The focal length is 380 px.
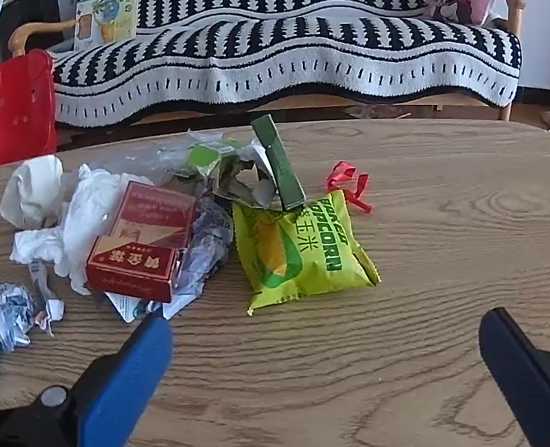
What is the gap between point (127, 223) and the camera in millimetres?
239

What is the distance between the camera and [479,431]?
0.154m

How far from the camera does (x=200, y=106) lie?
0.975m

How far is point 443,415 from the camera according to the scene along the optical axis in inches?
6.56

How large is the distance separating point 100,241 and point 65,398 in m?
0.165

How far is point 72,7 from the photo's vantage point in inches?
56.69

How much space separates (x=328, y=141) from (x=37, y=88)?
3.082 feet

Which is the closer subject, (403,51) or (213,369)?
(213,369)

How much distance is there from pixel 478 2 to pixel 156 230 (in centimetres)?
118.2

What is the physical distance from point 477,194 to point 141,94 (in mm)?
925

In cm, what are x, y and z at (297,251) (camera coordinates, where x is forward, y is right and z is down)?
(22.4, 1.3, 1.6)

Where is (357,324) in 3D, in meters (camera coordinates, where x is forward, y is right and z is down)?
(0.223, 0.050, 0.063)

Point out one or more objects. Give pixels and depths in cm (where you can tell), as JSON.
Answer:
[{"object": "red ribbon", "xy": [349, 183]}, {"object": "red box", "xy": [144, 248], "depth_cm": 22.5}, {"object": "yellow popcorn bag", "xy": [300, 251], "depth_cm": 22.5}]

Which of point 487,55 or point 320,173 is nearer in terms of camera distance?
point 320,173

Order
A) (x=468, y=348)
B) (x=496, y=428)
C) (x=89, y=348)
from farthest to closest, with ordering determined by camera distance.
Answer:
(x=89, y=348) > (x=468, y=348) > (x=496, y=428)

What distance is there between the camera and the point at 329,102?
98.3cm

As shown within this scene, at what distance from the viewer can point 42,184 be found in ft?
1.019

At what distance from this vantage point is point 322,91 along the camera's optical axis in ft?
3.123
